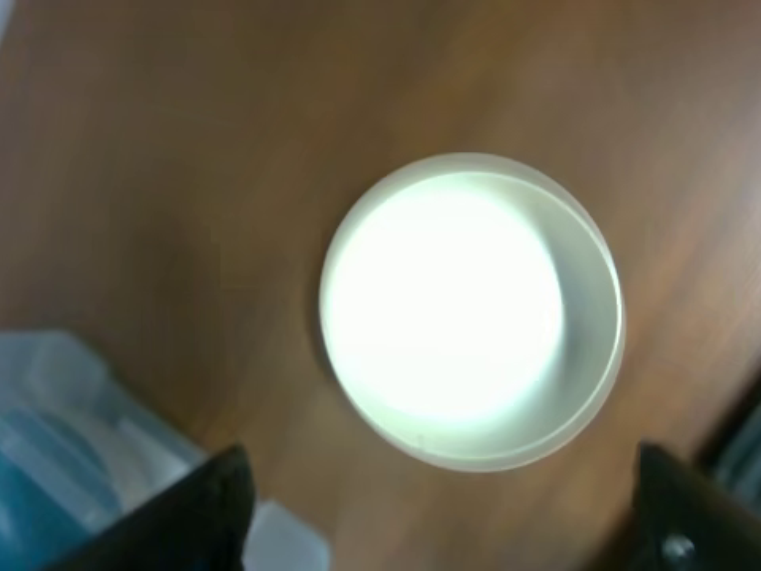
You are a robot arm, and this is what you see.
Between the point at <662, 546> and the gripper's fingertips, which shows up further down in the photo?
the point at <662, 546>
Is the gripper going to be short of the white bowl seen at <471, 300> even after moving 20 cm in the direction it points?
yes
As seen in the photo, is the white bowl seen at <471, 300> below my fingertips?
no
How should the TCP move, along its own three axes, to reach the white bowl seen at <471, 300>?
right 0.027 m, down 0.100 m and forward 0.272 m
